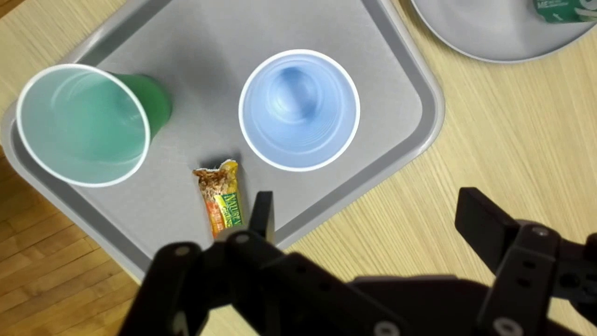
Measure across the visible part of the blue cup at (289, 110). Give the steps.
Actual span ≈ 9.2 cm
Endpoints: (239, 110), (358, 110)
Apparent span = 358 − 239 = 119 px
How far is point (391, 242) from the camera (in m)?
0.447
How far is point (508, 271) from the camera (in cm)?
8.6
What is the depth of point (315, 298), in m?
0.079
